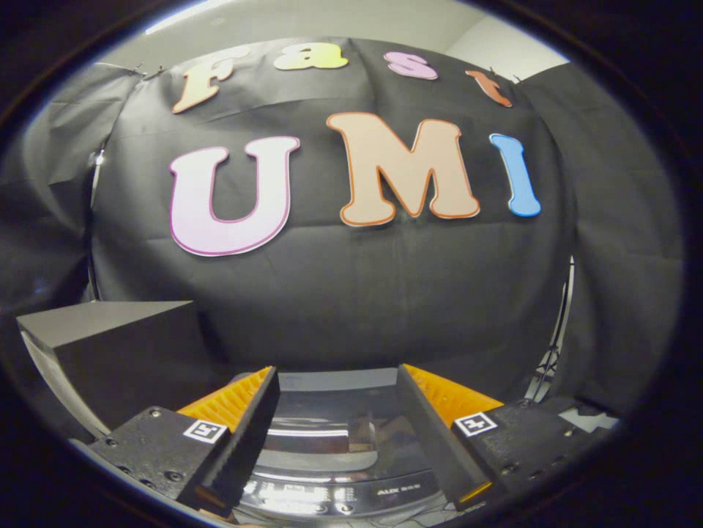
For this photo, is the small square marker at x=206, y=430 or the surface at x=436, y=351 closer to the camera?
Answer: The small square marker at x=206, y=430 is closest.
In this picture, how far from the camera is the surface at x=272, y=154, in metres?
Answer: That's 0.43 metres.
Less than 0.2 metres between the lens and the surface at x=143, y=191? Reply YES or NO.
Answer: NO.
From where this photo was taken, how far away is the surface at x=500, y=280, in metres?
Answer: 0.51 metres from the camera.
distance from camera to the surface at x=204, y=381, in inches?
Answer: It's 13 inches away.
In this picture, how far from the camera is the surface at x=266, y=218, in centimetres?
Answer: Roughly 43 centimetres from the viewpoint.
